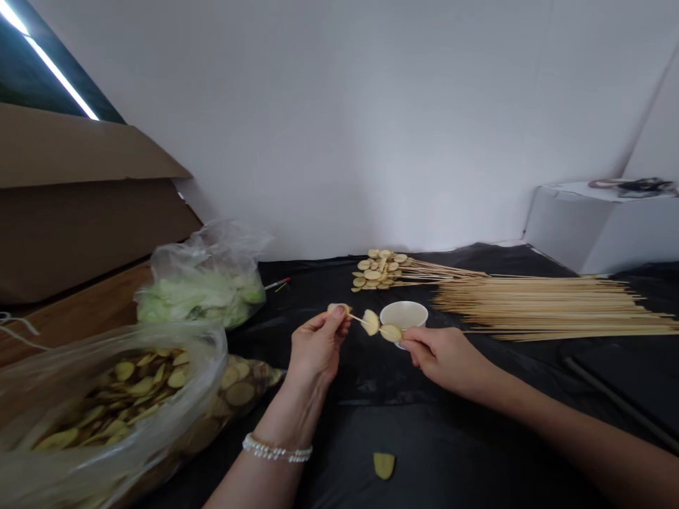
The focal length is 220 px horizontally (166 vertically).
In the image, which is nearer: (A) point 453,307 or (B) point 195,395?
(B) point 195,395

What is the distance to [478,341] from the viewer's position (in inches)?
12.65

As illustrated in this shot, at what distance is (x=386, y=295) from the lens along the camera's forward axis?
19.67 inches

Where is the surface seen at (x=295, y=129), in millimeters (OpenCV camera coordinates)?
(-112, -438, 629)

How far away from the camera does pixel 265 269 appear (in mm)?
777

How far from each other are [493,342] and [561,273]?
32.1 centimetres

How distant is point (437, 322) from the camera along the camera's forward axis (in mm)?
379

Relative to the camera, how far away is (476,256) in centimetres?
57.0

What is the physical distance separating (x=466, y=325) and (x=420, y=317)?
0.385ft

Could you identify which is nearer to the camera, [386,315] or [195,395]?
[195,395]

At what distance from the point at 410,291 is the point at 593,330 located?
32.0 centimetres

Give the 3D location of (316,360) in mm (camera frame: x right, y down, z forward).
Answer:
(-24, 161, 258)

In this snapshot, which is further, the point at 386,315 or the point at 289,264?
the point at 289,264

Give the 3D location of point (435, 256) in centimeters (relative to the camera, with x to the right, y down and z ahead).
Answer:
(28.8, 0.8, 62.6)

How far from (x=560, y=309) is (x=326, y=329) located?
40.6cm

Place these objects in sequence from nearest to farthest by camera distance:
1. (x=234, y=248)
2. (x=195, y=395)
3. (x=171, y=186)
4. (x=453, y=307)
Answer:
(x=195, y=395), (x=453, y=307), (x=234, y=248), (x=171, y=186)

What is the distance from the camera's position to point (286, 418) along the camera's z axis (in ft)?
0.75

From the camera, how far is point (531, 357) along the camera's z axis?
0.880 ft

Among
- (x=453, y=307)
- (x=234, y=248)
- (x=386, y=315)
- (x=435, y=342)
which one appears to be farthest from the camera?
(x=234, y=248)

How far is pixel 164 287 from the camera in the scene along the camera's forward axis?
0.43 meters

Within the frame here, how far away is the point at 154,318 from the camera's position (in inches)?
16.20

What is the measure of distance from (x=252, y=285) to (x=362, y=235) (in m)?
0.35

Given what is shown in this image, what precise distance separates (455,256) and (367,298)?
313 mm
